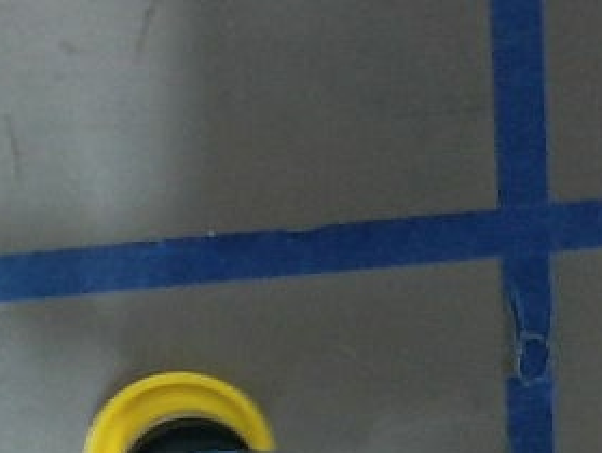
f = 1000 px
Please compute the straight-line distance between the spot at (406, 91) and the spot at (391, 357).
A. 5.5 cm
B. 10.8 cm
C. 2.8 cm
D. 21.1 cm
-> A. 5.5 cm
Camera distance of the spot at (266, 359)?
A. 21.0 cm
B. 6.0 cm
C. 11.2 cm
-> A. 21.0 cm
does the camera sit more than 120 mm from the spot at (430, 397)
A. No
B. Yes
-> B. Yes
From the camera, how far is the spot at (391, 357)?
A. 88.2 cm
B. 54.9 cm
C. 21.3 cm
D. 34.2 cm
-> C. 21.3 cm
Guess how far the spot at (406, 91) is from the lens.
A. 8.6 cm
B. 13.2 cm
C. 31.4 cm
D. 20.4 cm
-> D. 20.4 cm
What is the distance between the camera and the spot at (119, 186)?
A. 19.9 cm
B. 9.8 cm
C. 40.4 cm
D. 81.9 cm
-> A. 19.9 cm
